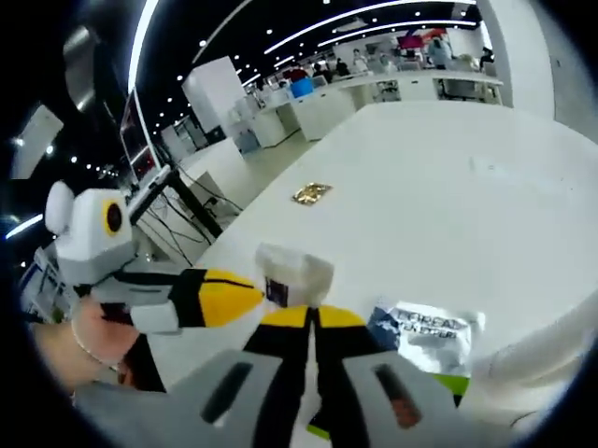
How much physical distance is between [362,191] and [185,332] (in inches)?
15.12

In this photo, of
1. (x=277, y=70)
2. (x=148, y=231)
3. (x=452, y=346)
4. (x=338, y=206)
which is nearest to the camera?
(x=452, y=346)

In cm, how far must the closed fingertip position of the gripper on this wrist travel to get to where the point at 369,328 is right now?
7.8

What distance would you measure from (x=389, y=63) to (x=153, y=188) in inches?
169.49

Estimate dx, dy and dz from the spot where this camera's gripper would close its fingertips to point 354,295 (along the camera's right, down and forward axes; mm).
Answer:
(38, 28, 71)

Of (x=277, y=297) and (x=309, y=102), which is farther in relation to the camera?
(x=309, y=102)

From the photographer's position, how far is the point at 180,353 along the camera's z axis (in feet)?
0.66

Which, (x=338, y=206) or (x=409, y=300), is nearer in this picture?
(x=409, y=300)

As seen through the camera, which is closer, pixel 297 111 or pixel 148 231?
pixel 148 231

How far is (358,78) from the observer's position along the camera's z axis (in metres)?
2.23

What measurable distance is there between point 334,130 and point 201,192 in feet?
5.90

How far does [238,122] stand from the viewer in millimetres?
3516

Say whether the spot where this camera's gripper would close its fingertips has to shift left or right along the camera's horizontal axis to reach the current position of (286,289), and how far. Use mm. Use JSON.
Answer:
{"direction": "left", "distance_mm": 27}

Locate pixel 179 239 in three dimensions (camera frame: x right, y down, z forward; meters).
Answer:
(-1.151, 0.183, 1.460)

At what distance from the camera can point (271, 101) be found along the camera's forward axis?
2.85m

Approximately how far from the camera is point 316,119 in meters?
2.49

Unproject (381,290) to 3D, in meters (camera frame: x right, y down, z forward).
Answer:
(0.077, 0.077, 0.190)

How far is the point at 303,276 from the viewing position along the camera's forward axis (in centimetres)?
12.1

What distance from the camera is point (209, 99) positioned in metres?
3.12

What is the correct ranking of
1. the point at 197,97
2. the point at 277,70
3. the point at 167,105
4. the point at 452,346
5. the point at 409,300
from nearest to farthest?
1. the point at 452,346
2. the point at 409,300
3. the point at 197,97
4. the point at 167,105
5. the point at 277,70

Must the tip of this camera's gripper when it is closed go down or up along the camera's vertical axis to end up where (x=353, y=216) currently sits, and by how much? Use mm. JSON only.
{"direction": "up", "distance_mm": 60}

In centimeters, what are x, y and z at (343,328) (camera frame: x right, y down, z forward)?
(1.6, 5.1, 8.0)

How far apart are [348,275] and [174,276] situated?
18.3 cm

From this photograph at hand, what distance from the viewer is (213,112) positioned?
10.907 ft

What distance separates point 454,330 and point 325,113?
2704 millimetres

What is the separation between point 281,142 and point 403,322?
369.0cm

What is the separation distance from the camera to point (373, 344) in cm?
6.6
